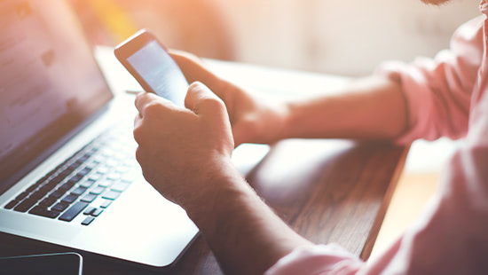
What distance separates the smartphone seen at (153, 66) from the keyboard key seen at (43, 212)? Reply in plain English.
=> It comes to 0.174 m.
